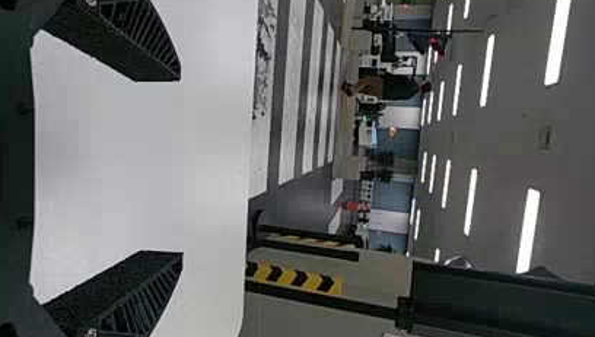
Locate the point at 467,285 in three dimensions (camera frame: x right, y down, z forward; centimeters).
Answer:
(73.6, 50.6, 136.5)

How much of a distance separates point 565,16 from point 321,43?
271.8 centimetres

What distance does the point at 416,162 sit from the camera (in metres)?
11.11

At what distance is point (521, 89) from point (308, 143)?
115.19 inches

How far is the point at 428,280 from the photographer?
4.622ft

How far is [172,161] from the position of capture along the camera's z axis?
1.200ft

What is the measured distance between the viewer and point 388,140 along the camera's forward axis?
11.49m

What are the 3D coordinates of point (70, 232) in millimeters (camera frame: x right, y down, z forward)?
(-179, 51, 250)

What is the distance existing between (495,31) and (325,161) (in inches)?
145.21

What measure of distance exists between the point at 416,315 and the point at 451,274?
0.25 meters

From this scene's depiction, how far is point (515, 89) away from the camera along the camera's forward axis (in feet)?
14.21

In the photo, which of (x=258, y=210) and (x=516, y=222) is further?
(x=516, y=222)

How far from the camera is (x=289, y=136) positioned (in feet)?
11.14

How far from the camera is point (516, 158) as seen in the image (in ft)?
13.39

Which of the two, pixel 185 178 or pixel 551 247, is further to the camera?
pixel 551 247

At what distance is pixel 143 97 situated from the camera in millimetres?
311

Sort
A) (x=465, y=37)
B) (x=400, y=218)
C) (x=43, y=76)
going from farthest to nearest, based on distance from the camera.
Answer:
1. (x=400, y=218)
2. (x=465, y=37)
3. (x=43, y=76)
